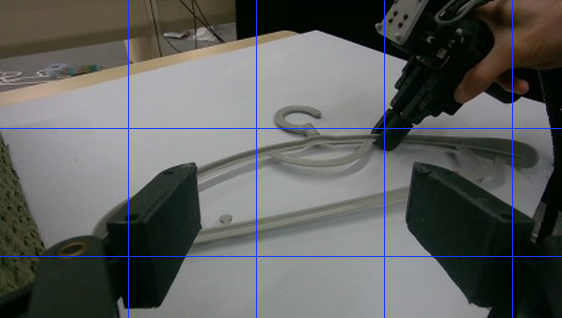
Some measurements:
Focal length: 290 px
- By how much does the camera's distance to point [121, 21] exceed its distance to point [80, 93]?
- 107.1 cm.
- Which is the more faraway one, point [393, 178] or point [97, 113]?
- Point [97, 113].
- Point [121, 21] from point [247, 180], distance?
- 158.8 cm.
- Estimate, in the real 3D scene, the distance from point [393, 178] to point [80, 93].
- 41.3 cm.
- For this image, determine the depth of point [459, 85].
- 26.0 cm.
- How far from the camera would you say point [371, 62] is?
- 55.2 cm.
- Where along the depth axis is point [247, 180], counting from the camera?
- 28.0 cm.
